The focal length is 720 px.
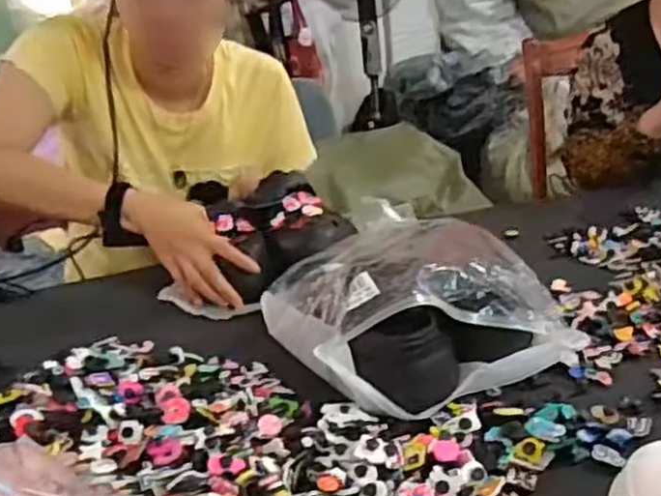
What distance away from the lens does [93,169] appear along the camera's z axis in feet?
3.744

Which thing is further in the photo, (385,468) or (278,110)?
(278,110)

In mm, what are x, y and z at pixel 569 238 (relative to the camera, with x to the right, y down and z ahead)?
(340, -11, 1011)

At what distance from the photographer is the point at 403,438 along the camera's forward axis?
0.610 meters

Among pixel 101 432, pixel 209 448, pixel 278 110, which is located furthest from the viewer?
pixel 278 110

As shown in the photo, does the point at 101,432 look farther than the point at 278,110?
No

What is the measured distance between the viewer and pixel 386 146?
5.211 ft

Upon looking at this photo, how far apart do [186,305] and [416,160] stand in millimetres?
814

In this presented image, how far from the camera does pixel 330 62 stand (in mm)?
2828

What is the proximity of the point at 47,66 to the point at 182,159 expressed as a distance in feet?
0.666

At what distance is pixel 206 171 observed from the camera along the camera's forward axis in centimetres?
115.3

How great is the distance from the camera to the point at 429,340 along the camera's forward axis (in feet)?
2.169

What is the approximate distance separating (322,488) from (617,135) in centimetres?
94.3

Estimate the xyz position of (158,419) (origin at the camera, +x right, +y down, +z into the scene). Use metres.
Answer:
(-0.163, 0.167, 0.693)

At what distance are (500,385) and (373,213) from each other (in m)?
0.307

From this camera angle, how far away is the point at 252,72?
3.743ft

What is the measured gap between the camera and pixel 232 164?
3.795ft

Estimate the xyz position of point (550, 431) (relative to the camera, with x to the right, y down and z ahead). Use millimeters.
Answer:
(194, 161, 600)

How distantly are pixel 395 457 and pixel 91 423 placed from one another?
1.021 ft

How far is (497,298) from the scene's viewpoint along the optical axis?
68.9 centimetres

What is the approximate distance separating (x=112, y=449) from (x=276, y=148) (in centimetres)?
64.5

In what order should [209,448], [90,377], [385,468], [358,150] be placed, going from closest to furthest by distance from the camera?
[385,468] < [209,448] < [90,377] < [358,150]

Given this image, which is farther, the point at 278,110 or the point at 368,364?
the point at 278,110
